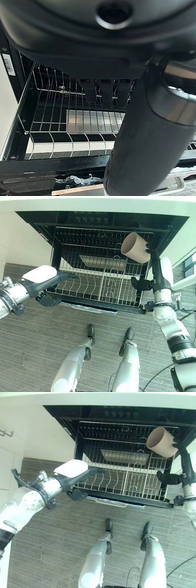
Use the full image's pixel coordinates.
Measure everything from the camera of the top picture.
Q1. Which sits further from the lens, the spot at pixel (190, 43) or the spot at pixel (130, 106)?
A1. the spot at pixel (130, 106)

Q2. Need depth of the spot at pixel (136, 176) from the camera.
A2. about 3.2 inches

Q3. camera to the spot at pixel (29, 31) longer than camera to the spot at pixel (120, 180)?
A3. no

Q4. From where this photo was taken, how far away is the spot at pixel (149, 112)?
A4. about 2.4 inches

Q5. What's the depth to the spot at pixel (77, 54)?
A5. about 2.3 inches

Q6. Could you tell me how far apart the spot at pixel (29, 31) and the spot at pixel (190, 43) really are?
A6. about 2.4 inches

